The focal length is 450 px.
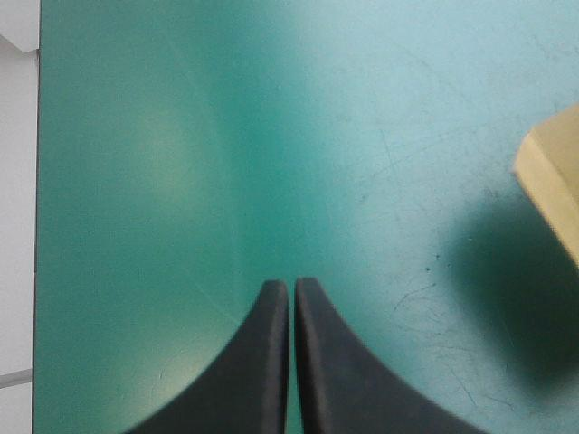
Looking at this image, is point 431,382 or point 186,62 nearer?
point 431,382

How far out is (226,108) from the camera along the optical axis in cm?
45.0

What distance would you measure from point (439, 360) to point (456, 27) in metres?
0.30

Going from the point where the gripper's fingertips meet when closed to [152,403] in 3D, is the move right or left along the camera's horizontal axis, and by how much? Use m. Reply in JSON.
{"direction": "left", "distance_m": 0.114}

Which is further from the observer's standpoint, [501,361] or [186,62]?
[186,62]

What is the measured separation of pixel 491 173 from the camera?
382 millimetres

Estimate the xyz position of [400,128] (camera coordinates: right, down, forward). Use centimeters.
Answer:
(10.4, -6.0, 40.9)

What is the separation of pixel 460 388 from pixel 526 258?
0.11m

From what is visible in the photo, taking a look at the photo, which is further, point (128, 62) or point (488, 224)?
point (128, 62)

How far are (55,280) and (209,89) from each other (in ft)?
0.78

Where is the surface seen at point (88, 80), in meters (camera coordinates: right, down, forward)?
(-0.216, -0.125, 0.493)

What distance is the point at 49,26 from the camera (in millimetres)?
529

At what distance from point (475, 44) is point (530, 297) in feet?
0.76

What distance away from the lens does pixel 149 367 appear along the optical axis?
0.39 metres

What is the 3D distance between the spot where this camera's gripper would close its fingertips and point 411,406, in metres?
0.06

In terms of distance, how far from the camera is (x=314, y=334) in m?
0.09

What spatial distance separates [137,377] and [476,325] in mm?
284

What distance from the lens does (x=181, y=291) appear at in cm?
40.3

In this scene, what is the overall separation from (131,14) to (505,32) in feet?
1.28

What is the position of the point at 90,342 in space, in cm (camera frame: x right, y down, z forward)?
(-17.5, 13.3, 40.5)

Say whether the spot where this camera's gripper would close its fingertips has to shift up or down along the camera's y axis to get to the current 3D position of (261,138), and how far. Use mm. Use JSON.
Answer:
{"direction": "up", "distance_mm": 86}

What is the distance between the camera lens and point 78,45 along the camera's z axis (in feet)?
1.68

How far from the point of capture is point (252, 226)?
40.8 cm

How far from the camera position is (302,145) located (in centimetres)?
42.2

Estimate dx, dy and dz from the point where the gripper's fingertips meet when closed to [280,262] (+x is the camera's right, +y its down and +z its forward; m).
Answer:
(-0.006, 0.028, 0.273)
